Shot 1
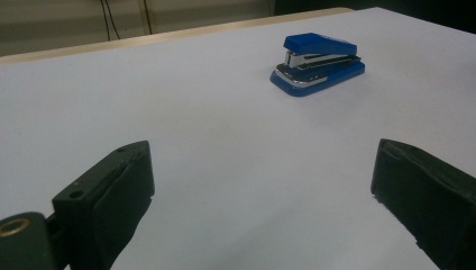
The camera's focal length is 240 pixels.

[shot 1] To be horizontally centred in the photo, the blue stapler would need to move left.
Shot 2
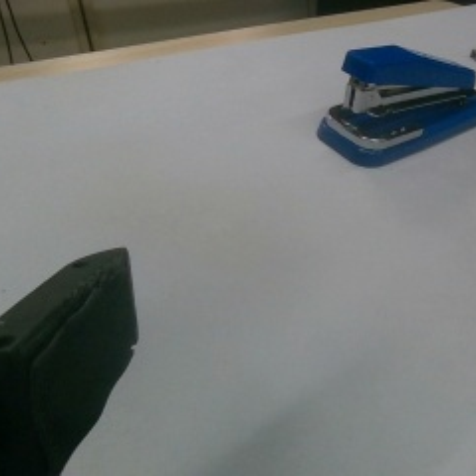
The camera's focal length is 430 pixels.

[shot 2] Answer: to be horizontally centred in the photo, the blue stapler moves left.
